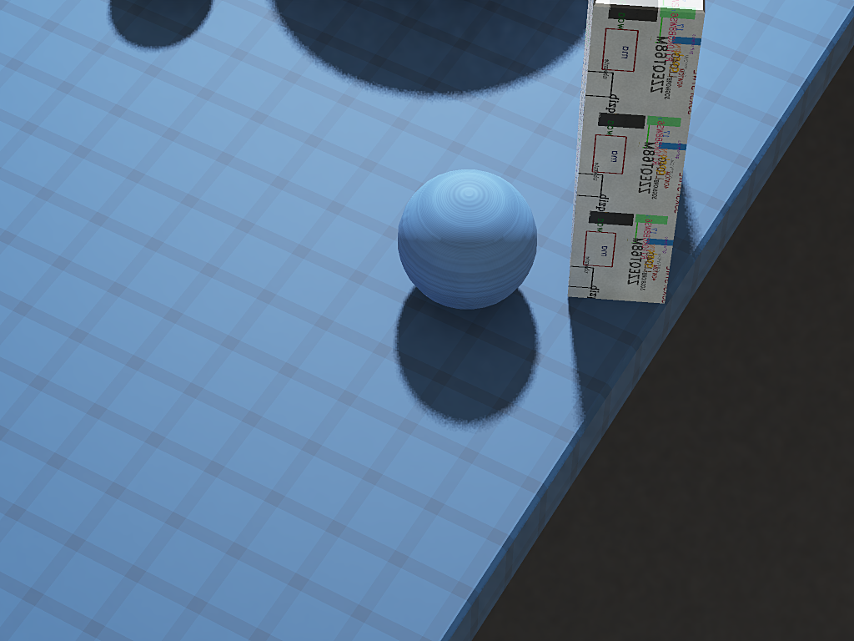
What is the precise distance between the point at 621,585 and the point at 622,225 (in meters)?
0.779

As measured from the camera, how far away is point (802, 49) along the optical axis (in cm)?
103.6

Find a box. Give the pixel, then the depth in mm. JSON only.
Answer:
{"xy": [632, 145], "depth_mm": 882}

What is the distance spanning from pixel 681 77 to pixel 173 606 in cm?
25.5

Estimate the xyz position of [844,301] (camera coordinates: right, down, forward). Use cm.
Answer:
(30.6, -1.4, 181.5)

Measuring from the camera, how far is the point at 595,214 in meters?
0.913

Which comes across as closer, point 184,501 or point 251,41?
point 184,501

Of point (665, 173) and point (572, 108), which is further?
point (572, 108)

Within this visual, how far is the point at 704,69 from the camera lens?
102.8 centimetres

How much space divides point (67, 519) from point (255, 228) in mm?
150

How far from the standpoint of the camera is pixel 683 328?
1798mm

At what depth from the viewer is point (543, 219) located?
977 mm

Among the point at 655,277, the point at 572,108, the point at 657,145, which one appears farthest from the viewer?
the point at 572,108

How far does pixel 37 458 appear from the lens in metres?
0.905

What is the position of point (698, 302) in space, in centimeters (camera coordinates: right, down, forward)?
(19.9, -1.3, 181.3)

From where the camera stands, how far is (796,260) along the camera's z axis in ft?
6.030

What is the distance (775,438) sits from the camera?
5.706 feet
